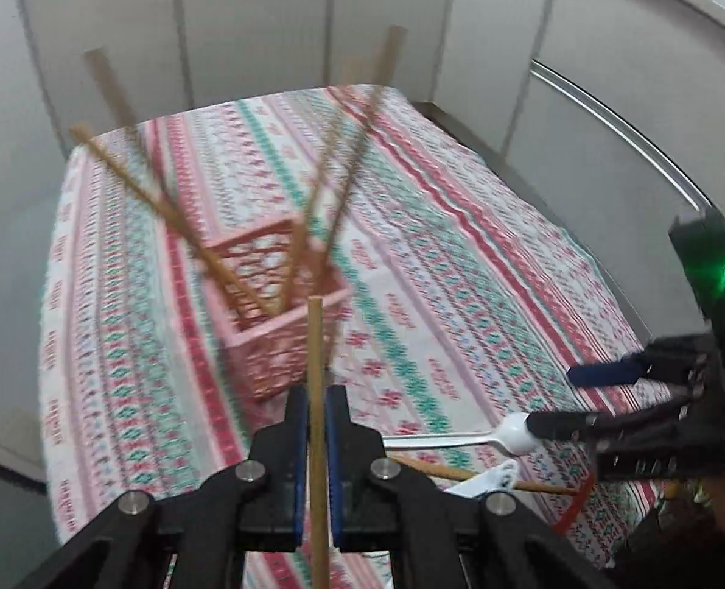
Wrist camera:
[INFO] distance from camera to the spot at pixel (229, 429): 253mm.
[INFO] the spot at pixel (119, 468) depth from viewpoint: 213mm.
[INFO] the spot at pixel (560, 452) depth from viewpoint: 275mm.
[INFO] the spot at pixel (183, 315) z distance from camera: 306mm.
